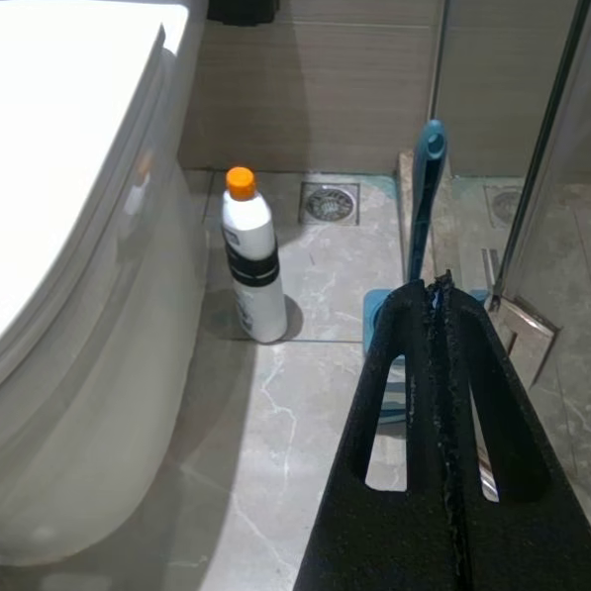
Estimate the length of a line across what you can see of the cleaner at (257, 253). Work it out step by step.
Physical size ≈ 6.1 cm
Edge pixels: (227, 259), (277, 250)
Apparent size = √((277 - 227)² + (259 - 250)²) = 51 px
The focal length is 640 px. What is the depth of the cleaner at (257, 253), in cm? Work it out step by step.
Distance from the camera = focal length × physical size / apparent size = 640 × 6.1 / 51 = 76.5 cm
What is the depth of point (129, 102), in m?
0.505
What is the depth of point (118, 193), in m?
0.494
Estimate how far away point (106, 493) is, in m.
0.681
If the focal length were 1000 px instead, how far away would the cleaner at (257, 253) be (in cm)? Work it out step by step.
Distance from the camera = focal length × physical size / apparent size = 1000 × 6.1 / 51 = 119.6 cm
